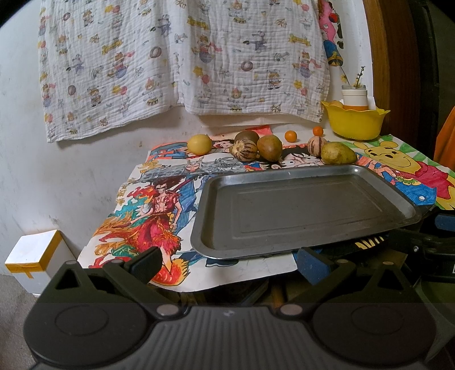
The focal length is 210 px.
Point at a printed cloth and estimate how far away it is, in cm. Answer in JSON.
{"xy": [181, 62], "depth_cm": 47.4}
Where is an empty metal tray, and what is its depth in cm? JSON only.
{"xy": [215, 182], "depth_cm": 36.9}
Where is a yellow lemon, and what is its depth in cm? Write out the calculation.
Pixel: (199, 145)
Edges: (187, 145), (212, 145)
Span in pixels = 212 − 187 = 25 px
True span ≈ 6.4 cm
Distance from the camera = focal length × true span ÷ span in pixels = 210 × 6.4 ÷ 25 = 53.8 cm
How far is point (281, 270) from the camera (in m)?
0.194
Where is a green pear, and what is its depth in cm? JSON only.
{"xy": [338, 152], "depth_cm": 36.7}
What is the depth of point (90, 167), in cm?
63.7
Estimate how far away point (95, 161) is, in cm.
63.1
